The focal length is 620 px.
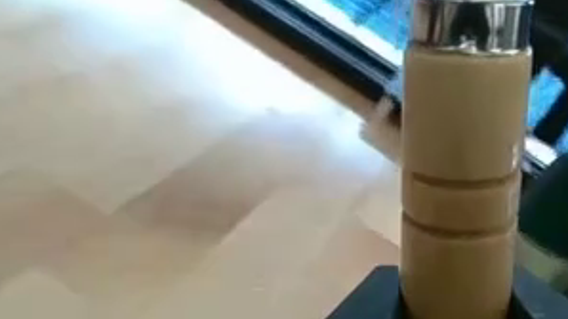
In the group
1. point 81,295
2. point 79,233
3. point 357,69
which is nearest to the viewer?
point 81,295

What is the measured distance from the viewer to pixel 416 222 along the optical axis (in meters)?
0.085

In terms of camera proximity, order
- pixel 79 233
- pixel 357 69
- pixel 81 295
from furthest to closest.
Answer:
pixel 357 69 > pixel 79 233 > pixel 81 295

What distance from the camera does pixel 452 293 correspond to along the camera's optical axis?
0.084 meters

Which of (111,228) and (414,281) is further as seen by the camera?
(111,228)

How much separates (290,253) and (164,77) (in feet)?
0.555

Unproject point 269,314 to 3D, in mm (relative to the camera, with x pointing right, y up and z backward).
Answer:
(-6, -76, -307)

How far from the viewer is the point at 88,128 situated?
366 millimetres

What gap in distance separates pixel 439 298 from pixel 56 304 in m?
0.216

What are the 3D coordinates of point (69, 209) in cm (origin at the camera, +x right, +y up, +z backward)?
(-9.9, -2.4, -31.2)

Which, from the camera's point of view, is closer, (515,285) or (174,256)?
(515,285)

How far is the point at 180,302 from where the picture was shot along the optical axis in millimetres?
291

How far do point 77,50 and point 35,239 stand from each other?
17.6 cm

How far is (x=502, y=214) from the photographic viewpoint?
3.24 inches

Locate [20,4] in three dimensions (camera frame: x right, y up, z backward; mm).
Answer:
(-169, 101, -442)

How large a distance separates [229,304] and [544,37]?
341 mm

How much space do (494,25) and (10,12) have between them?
0.411 m

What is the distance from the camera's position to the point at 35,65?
39.4 cm

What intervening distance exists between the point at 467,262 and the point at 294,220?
29.6 centimetres

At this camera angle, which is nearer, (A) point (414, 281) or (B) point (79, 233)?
(A) point (414, 281)

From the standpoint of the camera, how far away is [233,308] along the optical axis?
30.0cm

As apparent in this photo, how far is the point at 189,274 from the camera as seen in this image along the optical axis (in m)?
0.308

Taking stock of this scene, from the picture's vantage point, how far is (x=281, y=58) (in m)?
0.561
